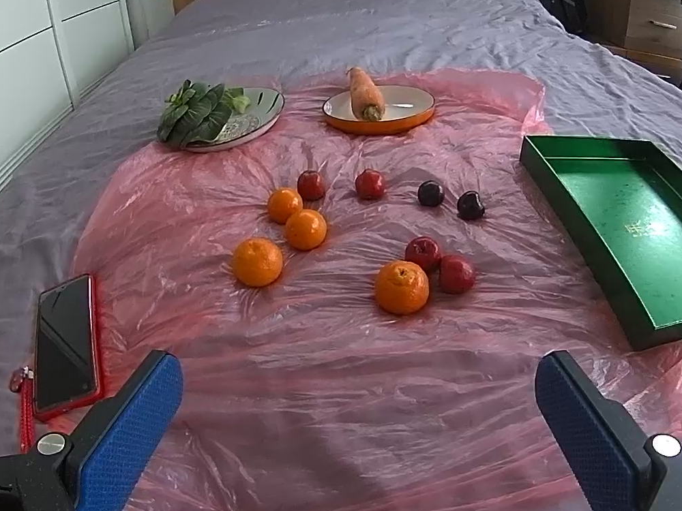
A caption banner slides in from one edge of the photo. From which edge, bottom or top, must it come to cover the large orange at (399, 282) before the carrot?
Bottom.
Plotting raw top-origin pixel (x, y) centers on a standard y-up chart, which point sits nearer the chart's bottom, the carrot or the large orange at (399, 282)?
The carrot.
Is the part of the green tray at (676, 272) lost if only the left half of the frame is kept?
Yes.
